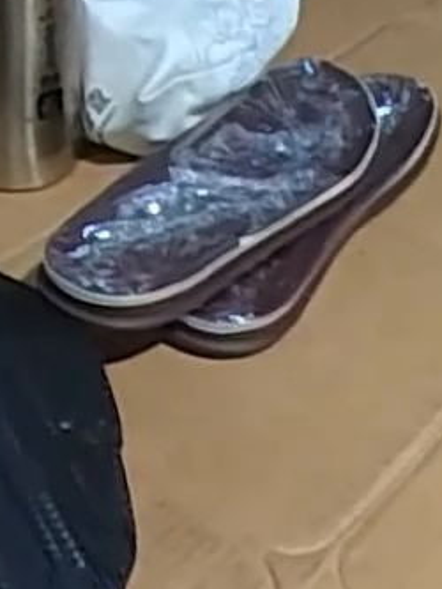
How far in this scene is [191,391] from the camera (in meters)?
0.585

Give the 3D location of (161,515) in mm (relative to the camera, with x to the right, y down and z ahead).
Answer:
(-26, 95, 511)

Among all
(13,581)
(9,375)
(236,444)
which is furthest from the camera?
(236,444)

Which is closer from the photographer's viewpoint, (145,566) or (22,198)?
(145,566)

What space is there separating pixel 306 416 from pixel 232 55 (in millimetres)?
243

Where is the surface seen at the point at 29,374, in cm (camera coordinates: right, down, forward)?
(-7.8, 3.2, 47.7)

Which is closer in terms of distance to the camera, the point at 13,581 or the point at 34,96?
the point at 13,581

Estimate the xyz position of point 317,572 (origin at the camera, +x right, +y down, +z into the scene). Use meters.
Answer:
(0.039, 0.113, 0.491)

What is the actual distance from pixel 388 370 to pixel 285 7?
0.956 ft

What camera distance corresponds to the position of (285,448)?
54.7cm

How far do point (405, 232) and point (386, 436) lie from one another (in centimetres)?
16.8

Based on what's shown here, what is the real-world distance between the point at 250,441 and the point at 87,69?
256 millimetres

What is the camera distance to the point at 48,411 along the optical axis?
47.3 centimetres

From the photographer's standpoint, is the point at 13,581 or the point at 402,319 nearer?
the point at 13,581

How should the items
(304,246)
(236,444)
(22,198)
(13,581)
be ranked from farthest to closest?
(22,198) > (304,246) > (236,444) > (13,581)

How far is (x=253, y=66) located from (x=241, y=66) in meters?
0.014

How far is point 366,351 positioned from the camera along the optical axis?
0.604 m

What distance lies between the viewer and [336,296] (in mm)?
638

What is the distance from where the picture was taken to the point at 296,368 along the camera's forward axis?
59.4 centimetres

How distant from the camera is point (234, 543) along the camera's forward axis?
49.8 centimetres

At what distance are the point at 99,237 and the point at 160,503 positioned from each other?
138 millimetres

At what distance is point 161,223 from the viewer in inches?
23.38

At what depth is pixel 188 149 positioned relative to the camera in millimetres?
643
